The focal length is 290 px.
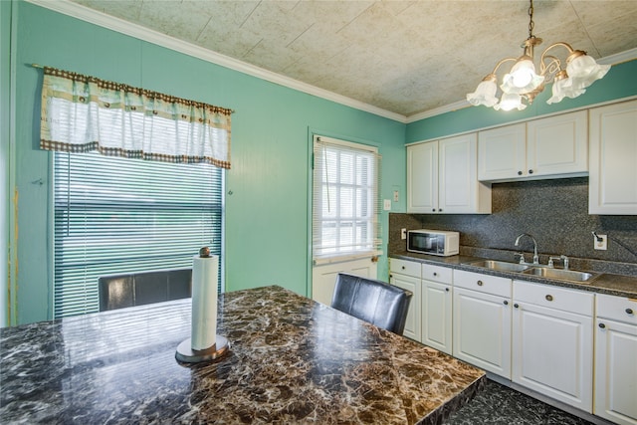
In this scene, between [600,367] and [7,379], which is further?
[600,367]

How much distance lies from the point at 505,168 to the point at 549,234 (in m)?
0.70

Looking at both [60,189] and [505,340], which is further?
[505,340]

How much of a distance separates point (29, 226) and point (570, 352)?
3374 mm

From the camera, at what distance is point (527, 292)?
6.98 feet

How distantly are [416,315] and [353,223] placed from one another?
1108mm

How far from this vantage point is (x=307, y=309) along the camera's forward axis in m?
1.39

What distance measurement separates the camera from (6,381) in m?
0.77

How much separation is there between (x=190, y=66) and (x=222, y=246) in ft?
4.32

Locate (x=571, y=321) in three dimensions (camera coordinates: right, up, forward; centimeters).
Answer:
(167, -72, 192)

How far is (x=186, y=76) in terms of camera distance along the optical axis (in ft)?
6.74

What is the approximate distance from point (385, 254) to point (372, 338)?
7.40 ft

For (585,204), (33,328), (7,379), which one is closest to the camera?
(7,379)

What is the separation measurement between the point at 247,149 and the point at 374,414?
2034mm

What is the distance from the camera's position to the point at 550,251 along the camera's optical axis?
257 centimetres

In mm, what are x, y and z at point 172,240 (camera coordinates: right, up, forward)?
(-1033, -197, 2062)

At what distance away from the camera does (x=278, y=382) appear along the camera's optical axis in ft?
2.61

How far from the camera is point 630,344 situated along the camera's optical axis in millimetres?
1696

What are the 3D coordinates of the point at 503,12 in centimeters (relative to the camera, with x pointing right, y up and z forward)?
(105, 114, 166)

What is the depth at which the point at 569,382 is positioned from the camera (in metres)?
1.94

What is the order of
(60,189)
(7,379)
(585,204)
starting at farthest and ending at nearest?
(585,204) > (60,189) > (7,379)

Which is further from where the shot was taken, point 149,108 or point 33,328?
point 149,108

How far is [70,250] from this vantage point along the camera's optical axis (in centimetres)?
171
